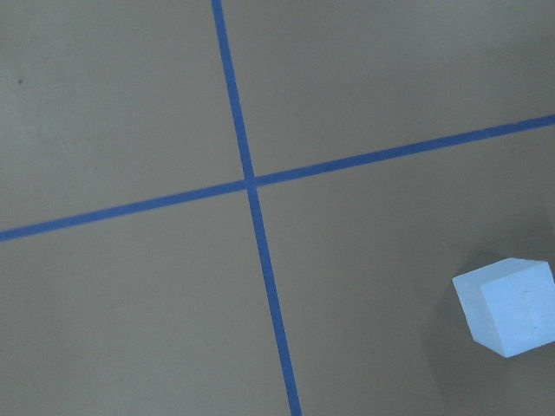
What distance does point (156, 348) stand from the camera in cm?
39.5

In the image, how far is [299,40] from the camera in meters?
0.407

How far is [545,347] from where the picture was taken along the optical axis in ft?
1.255

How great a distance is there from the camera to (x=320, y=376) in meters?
0.389

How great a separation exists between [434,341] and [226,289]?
0.207m

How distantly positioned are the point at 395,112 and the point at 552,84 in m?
0.157

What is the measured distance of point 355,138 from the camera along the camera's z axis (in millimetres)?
400

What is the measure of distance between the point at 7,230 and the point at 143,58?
22.4 cm

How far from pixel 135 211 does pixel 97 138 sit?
8.5cm

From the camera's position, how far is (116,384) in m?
0.395

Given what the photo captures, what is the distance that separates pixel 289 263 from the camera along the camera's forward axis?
39.6 centimetres

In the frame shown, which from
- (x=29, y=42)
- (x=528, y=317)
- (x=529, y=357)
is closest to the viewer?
(x=528, y=317)

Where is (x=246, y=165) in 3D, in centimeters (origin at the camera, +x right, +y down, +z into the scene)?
(-3.1, -4.5, 40.2)

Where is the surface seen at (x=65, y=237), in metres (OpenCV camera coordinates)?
(-0.213, 0.027, 0.405)

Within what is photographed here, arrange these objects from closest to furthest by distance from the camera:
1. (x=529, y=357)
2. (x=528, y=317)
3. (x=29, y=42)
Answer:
(x=528, y=317) < (x=529, y=357) < (x=29, y=42)

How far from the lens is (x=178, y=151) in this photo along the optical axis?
40.5cm

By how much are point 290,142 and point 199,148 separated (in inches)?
3.57

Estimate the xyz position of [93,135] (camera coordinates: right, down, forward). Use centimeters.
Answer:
(-18.7, -7.5, 40.9)

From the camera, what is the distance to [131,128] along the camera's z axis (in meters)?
0.408

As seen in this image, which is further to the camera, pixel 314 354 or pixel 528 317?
pixel 314 354

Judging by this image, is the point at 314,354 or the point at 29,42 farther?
the point at 29,42

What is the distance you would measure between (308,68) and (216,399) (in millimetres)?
340

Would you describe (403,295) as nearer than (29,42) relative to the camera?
Yes
